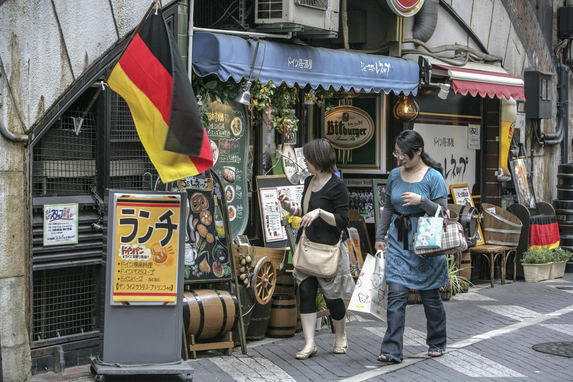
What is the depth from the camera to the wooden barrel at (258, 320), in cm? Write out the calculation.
Edges: (269, 300), (259, 339)
Real size parallel to the image plane ≈ 40.7 cm
Size in the image = √((269 - 259)² + (339 - 300)²) = 40 px
Focal length ≈ 670 px
Distance from the camera = focal length · real size / size in the image = 670 · 40.7 / 40 = 681.7 cm
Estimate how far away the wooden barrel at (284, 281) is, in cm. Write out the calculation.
Edges: (286, 271), (286, 293)
Real size parallel to the image plane ≈ 23.0 cm
Size in the image = 293 - 271 = 22 px
Distance from the camera = focal length · real size / size in the image = 670 · 23.0 / 22 = 700.5 cm
